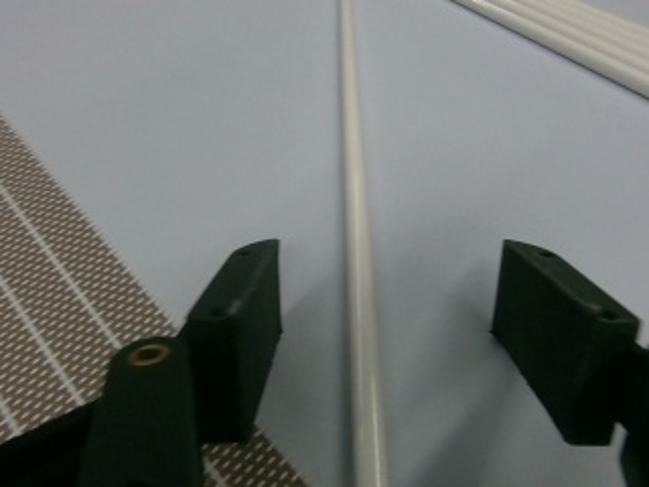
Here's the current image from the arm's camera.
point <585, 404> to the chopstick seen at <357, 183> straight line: 8cm
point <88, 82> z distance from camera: 16cm
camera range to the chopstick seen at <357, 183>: 13cm
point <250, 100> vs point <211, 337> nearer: point <211, 337>
